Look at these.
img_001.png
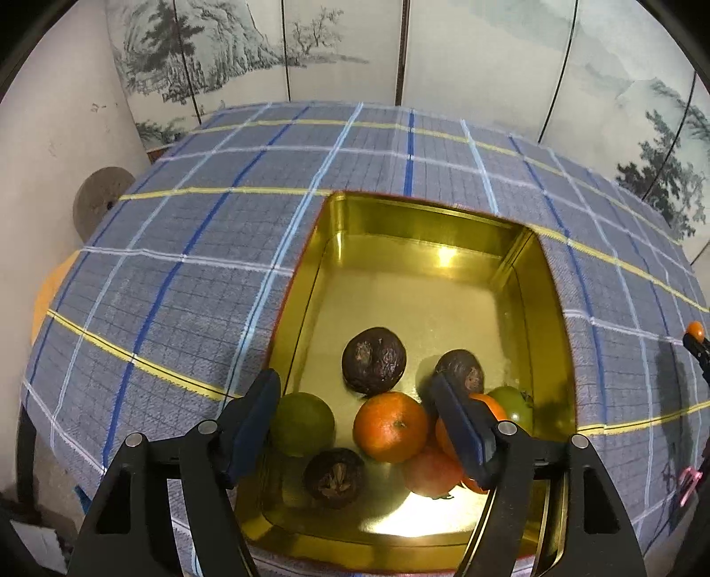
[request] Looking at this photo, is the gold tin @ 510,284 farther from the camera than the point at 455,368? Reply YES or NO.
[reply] YES.
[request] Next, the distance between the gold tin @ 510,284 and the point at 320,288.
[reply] Looks like 16.5 cm.
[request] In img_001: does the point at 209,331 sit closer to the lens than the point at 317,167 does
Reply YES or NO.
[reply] YES.
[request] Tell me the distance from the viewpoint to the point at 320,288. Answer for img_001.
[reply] Roughly 20.7 cm from the viewpoint.
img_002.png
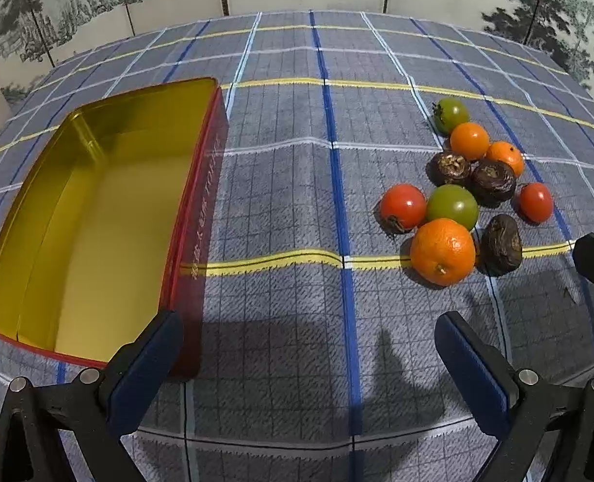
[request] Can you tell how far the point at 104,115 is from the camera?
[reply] The camera is 24.2 cm from the point at 104,115.
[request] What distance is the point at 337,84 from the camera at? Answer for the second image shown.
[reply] 29.8 cm from the camera.
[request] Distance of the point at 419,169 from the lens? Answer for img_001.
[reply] Somewhere near 30.8 cm.
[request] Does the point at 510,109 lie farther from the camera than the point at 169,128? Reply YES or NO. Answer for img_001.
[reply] NO.
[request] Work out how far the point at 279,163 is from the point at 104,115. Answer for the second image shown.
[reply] About 19.9 cm, straight-line.
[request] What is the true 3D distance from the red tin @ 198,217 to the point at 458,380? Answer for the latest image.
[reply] About 16.0 cm apart.
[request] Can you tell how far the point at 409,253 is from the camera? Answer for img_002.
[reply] Depth: 18.9 cm.
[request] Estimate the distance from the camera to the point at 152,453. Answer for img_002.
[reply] Around 12.4 cm.
